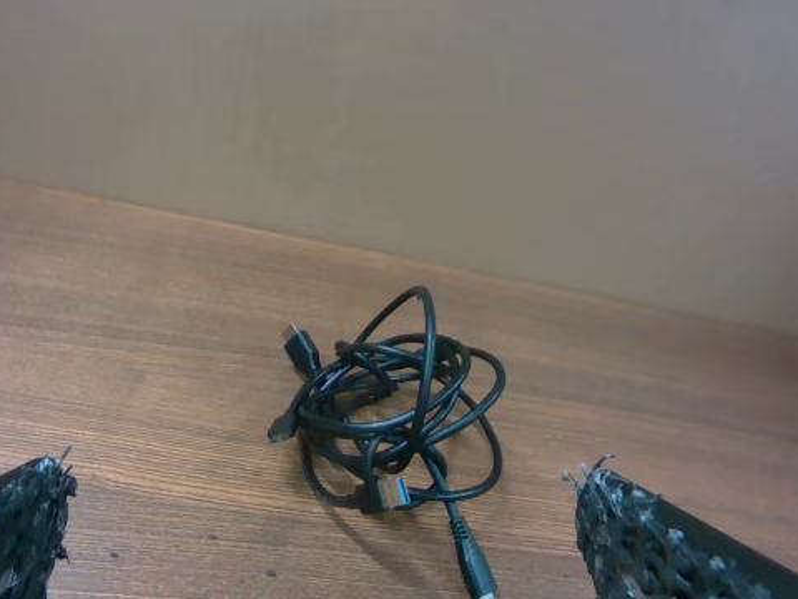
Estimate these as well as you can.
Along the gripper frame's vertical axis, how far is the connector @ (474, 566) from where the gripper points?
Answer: Move 17.2 cm down.
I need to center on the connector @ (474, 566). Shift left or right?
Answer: Right, that's it.
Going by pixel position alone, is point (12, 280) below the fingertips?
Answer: No.
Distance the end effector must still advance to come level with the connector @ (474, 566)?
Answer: Around 11.7 cm to go.
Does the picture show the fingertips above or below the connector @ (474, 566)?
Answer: In the picture, the fingertips are above the connector @ (474, 566).
